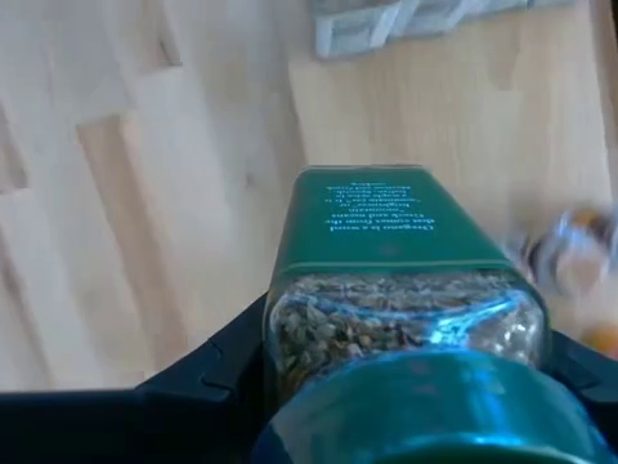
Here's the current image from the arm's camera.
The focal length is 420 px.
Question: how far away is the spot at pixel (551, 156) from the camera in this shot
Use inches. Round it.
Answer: 10 in, roughly.

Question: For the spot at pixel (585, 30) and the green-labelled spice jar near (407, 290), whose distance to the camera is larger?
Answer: Farther: the spot at pixel (585, 30)

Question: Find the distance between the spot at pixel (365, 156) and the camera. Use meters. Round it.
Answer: It's 0.27 m away.

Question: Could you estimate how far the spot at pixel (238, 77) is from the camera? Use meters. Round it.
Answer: About 0.30 m from the camera.

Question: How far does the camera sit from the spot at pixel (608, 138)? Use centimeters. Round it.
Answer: Its depth is about 26 cm.

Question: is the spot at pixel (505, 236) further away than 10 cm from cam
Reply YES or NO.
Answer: YES

